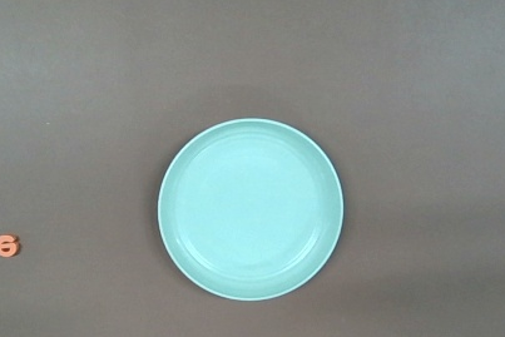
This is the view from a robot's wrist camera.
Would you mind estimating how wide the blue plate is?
19.7 cm
